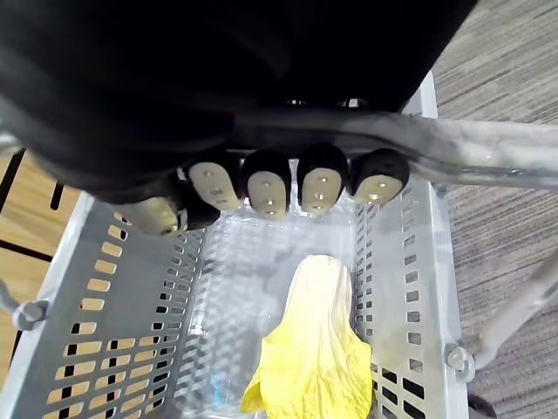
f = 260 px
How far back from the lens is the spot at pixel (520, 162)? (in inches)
3.1 inches.

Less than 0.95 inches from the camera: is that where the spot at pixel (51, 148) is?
Nope.

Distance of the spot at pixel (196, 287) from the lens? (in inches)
13.6 inches.

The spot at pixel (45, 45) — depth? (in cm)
4.0 centimeters.

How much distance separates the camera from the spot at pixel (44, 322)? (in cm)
16.3 centimeters.

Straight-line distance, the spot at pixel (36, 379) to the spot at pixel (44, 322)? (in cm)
3.4 centimeters.

